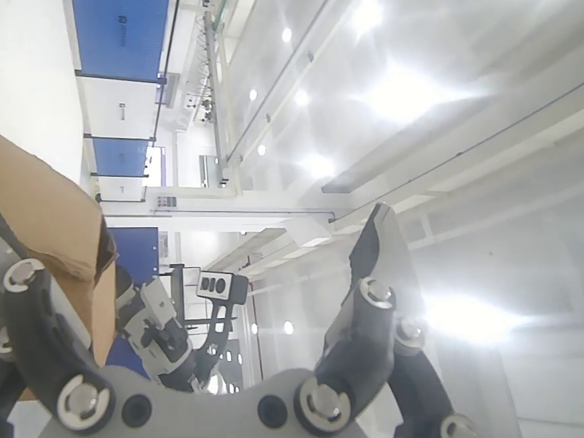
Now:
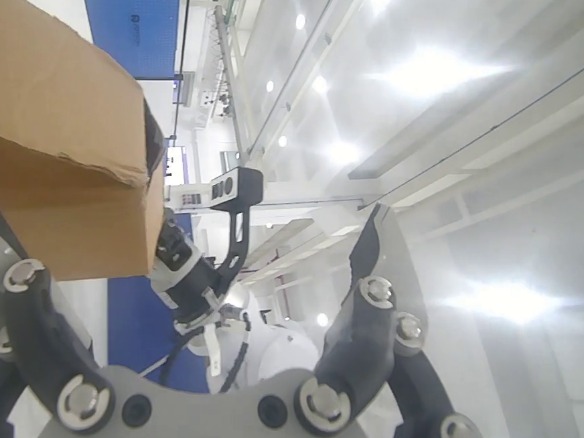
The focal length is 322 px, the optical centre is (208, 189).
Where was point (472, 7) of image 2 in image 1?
[448, 37]
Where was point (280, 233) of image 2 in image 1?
[252, 240]
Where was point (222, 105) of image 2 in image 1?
[204, 110]
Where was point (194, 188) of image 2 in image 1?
[170, 191]
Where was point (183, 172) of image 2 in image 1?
[160, 173]
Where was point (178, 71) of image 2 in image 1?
[162, 73]
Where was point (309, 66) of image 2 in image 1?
[291, 79]
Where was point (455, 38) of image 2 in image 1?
[430, 66]
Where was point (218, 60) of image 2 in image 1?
[204, 65]
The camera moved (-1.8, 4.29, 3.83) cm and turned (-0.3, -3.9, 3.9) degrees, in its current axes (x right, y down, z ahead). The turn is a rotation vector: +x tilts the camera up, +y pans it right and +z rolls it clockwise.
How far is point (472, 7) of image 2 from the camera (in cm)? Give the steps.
Same point in image 1: (448, 37)
Lens distortion: too large to triangulate
Depth ≈ 343.0 cm
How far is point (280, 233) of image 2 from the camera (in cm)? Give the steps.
Same point in image 1: (252, 240)
Lens distortion: small
Corrected for the turn = (252, 240) rotated by (0.3, 3.9, -3.9) degrees = (278, 235)
Shift in x = 278 - 280 = -2 px, too small to triangulate
Depth ≈ 728.2 cm
